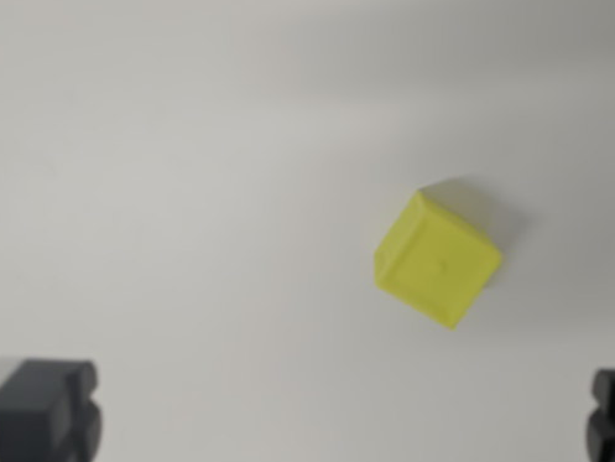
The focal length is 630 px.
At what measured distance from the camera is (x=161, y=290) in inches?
16.90

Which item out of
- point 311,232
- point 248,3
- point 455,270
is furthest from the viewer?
point 311,232

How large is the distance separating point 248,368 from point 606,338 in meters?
0.243

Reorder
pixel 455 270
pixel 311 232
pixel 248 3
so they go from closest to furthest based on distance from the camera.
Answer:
1. pixel 455 270
2. pixel 248 3
3. pixel 311 232

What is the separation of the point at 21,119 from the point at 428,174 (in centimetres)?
25.9

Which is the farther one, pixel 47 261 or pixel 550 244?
pixel 47 261

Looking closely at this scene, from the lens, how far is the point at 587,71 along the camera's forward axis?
373 millimetres

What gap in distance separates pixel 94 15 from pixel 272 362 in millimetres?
249

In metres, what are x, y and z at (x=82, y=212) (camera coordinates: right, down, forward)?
(-0.146, -0.012, 0.420)

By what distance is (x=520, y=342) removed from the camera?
417 mm

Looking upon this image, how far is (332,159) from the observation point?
1.306 feet

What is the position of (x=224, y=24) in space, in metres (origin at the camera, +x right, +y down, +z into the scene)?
(-0.050, -0.126, 0.384)

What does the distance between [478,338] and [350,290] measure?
0.092 m

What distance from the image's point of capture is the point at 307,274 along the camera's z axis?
418mm

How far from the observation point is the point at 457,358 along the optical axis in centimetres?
42.3

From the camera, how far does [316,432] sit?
0.446 meters

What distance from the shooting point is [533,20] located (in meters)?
0.368

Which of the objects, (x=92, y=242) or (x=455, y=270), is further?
(x=92, y=242)

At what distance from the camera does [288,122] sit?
395mm

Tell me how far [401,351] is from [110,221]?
8.32 inches

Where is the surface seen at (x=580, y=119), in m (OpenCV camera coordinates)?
(0.170, -0.069, 0.379)

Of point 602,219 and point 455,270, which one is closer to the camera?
point 455,270

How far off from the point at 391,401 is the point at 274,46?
0.250 meters
